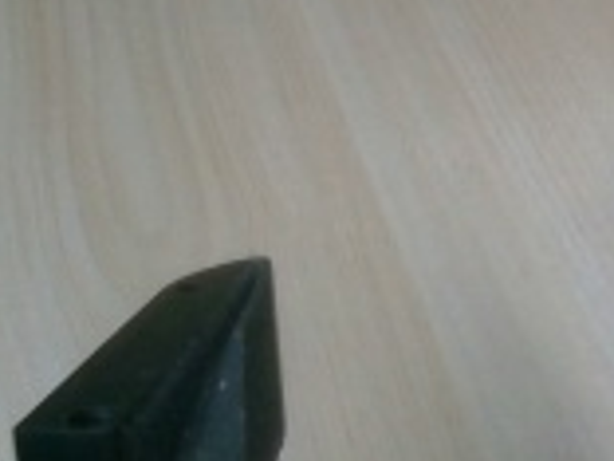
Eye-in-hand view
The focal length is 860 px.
The spot at x=549, y=13: how much farther than the spot at x=253, y=301, in mm? Return JSON.
=> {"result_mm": 115}
Can you tell if the spot at x=415, y=104 is more than 100 millimetres away from the camera? Return JSON.
=> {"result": true}
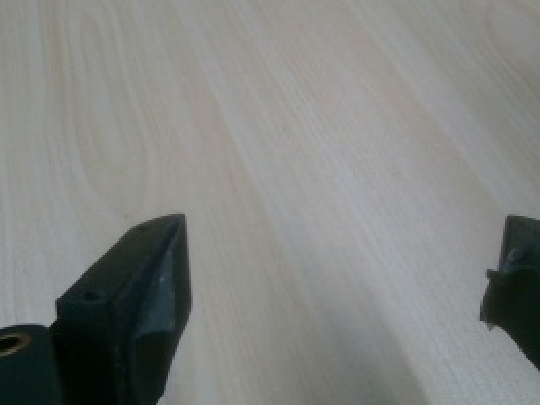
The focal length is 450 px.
Can you tell if the spot at x=391, y=138 is more than 260 millimetres away from the camera? Return JSON.
=> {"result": false}
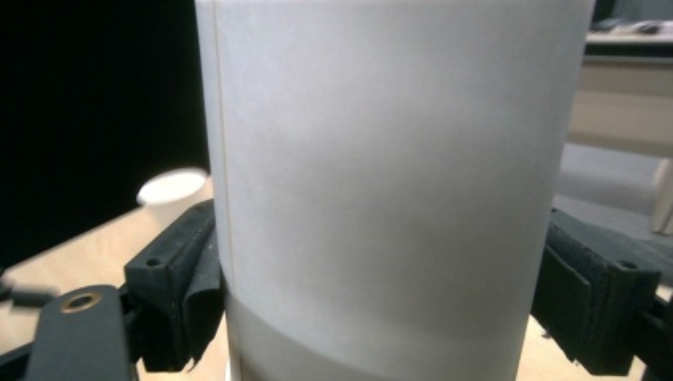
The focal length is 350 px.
Can you tell if the spot at x=624, y=226 is more than 900 millimetres away from the camera? Return JSON.
=> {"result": true}
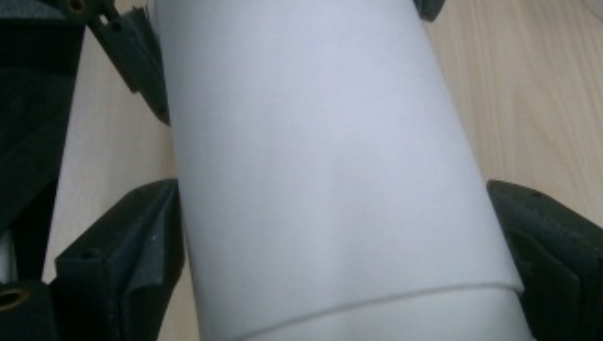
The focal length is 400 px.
Can you tell if the spot at x=228, y=261 is more than 30 millimetres away from the camera? Return JSON.
=> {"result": true}
